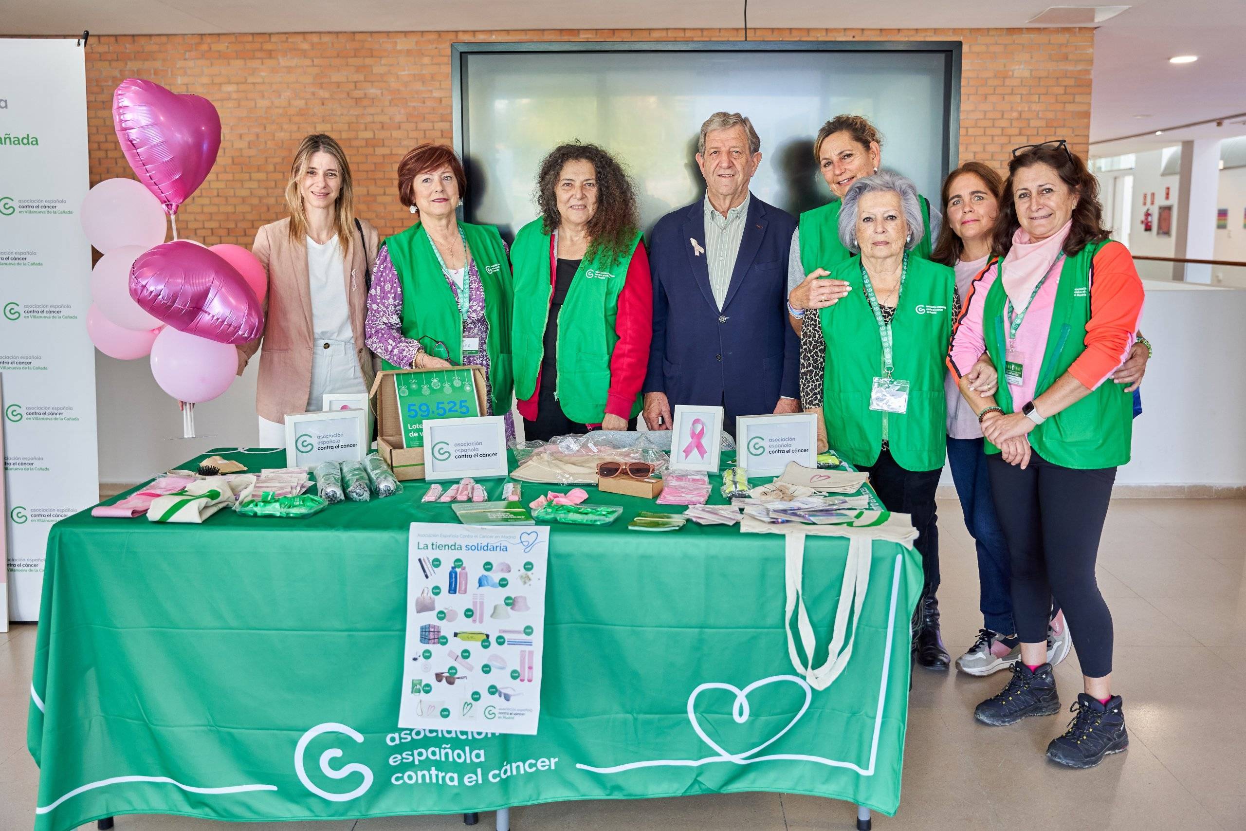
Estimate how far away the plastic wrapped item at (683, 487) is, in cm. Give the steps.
Endpoints: (663, 486), (711, 489)
True span ≈ 12.1 cm
Span in pixels = sqrt((711 - 663)^2 + (489 - 486)^2) = 48 px
Focal length ≈ 930 px
Distance = focal length * true span / span in pixels = 930 * 12.1 / 48 = 234.4 cm
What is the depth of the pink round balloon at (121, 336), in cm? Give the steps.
Endpoints: (86, 321), (151, 349)
True span ≈ 25.5 cm
Span in pixels = sqrt((151 - 86)^2 + (349 - 321)^2) = 71 px
Distance = focal length * true span / span in pixels = 930 * 25.5 / 71 = 334.0 cm
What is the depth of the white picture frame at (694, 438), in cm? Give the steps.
Endpoints: (697, 405), (697, 470)
True span ≈ 17.6 cm
Span in pixels = 470 - 405 = 65 px
Distance = focal length * true span / span in pixels = 930 * 17.6 / 65 = 251.8 cm
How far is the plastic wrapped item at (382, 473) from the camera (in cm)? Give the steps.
Endpoints: (370, 452), (392, 495)
True span ≈ 11.8 cm
Span in pixels = sqrt((392 - 370)^2 + (495 - 452)^2) = 48 px
Distance = focal length * true span / span in pixels = 930 * 11.8 / 48 = 228.6 cm
